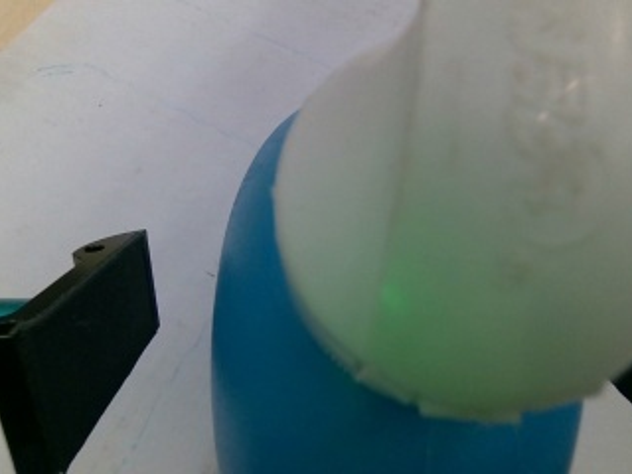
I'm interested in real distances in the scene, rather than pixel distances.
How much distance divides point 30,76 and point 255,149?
14.7cm

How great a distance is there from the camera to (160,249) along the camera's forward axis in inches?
8.97

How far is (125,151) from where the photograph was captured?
0.807ft

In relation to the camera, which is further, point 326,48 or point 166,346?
point 326,48

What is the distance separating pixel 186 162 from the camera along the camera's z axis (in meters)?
0.245

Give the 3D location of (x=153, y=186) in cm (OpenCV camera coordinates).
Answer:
(-9.1, -2.8, 23.9)

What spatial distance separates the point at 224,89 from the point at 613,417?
0.276m

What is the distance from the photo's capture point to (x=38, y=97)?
256 millimetres

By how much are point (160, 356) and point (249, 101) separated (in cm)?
15.3

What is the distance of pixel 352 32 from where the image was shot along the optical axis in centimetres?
28.0

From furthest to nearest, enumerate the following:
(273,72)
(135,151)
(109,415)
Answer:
(273,72) → (135,151) → (109,415)

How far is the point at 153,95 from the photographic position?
25.9cm

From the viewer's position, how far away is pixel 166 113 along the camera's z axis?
0.255m

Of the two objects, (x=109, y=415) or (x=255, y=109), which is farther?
(x=255, y=109)

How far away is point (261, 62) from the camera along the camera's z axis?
10.61 inches

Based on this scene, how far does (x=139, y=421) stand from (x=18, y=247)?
112 millimetres

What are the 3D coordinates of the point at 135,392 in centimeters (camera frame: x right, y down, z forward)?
(-8.6, 7.4, 20.4)
